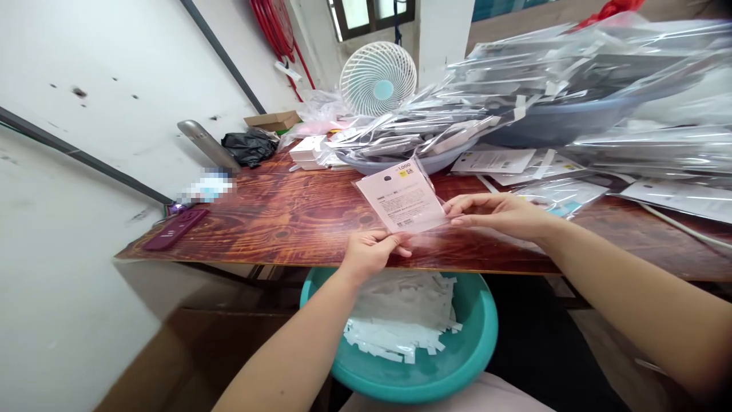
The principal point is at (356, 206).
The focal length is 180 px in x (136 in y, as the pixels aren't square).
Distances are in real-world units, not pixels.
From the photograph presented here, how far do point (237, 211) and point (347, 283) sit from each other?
448 millimetres

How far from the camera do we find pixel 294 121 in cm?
85.7

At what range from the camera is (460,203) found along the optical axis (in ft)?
0.826

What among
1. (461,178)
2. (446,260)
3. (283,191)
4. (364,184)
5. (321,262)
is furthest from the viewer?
(283,191)

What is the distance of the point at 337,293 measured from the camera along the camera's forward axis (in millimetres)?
233

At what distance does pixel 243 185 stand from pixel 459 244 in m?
0.697

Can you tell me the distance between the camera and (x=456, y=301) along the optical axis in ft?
1.090

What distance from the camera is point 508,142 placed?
1.424 ft

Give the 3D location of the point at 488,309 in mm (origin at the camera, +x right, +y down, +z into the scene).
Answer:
(183, 191, 249)

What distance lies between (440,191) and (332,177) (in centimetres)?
31.4

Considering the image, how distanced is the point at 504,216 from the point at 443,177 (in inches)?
9.64

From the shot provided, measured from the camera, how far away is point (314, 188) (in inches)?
20.61

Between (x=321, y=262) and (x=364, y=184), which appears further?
(x=321, y=262)

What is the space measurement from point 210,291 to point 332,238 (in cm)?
70.3

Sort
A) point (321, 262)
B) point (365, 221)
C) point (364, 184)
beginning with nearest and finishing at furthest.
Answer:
point (364, 184), point (321, 262), point (365, 221)

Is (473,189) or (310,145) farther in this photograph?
(310,145)

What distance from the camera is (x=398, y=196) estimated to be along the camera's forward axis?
251mm

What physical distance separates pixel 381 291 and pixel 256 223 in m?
0.361

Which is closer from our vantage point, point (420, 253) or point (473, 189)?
point (420, 253)

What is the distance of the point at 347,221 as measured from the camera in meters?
0.390

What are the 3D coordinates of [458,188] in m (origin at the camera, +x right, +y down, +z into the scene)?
(0.225, -0.052, 0.400)

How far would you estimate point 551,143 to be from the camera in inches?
15.02

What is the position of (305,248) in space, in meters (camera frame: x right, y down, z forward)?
(-0.102, 0.112, 0.352)
